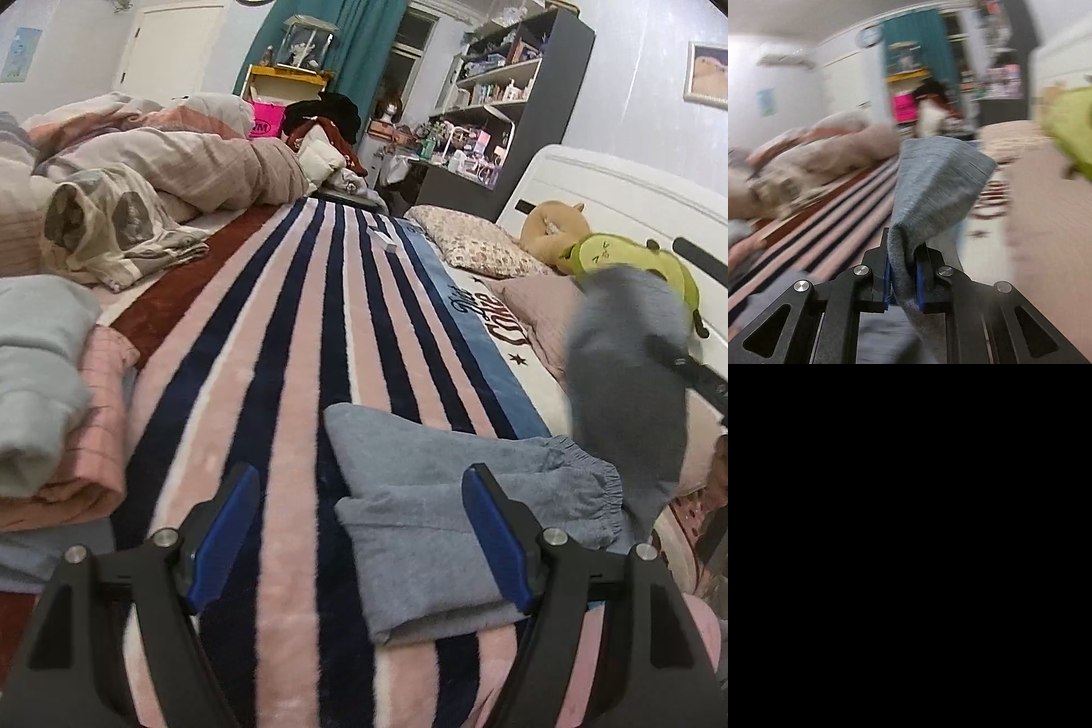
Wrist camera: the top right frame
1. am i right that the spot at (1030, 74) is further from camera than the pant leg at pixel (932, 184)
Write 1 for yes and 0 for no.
1
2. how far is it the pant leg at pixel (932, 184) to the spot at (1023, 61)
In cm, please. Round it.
148 centimetres
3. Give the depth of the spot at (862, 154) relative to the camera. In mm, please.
933 millimetres
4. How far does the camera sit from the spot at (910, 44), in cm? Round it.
225 centimetres
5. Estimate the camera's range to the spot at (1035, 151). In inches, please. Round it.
19 inches
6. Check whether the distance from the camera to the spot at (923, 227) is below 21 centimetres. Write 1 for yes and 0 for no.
1
